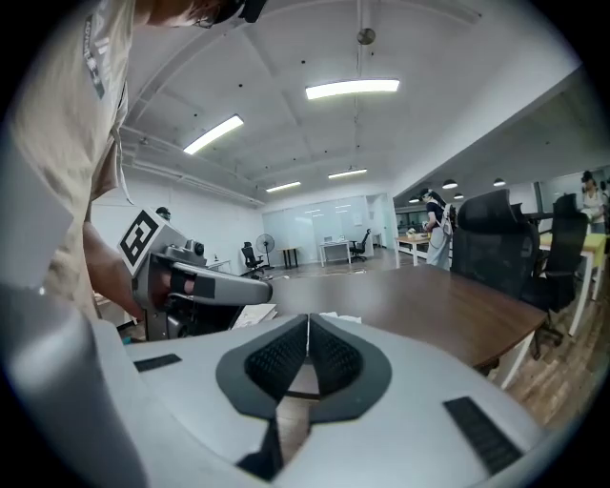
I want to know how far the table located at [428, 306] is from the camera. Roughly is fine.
0.4 metres
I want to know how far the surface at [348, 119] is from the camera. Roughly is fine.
2.8 metres
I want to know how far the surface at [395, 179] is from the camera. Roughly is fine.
4.3 metres
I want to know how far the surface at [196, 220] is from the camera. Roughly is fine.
3.1 metres
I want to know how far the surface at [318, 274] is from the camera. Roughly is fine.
3.9 metres
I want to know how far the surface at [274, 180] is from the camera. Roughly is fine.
5.4 metres
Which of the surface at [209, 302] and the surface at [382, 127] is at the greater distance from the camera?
the surface at [382, 127]
